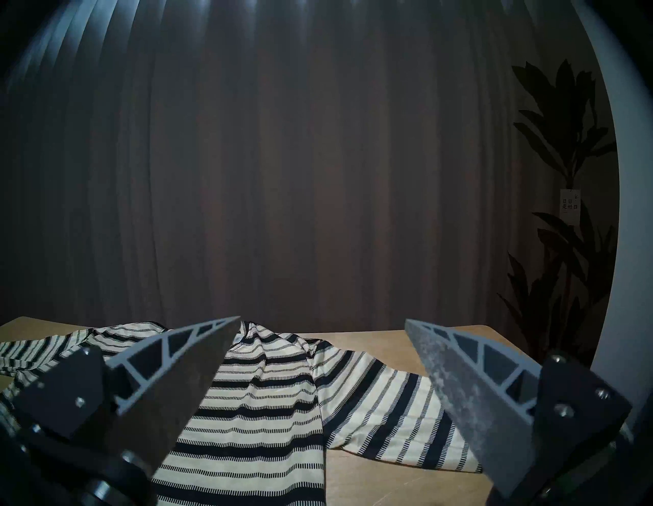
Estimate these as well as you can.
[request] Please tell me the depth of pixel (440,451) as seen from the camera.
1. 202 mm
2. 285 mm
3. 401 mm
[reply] 1
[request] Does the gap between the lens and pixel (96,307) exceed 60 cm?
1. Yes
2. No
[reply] 1
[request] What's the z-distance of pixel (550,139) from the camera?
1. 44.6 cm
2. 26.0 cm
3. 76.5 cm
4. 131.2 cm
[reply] 3
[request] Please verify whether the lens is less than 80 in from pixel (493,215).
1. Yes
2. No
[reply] 1
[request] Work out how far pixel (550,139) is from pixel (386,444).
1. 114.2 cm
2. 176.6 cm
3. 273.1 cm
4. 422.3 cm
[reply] 1
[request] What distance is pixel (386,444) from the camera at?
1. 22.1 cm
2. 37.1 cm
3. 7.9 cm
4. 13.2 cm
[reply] 1
